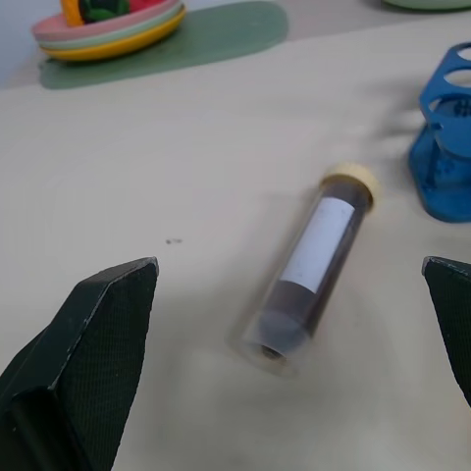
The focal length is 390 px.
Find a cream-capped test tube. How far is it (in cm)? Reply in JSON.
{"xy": [276, 339], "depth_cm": 14.4}
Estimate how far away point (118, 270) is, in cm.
8.5
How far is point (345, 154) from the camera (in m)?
0.26
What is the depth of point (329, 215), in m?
0.18
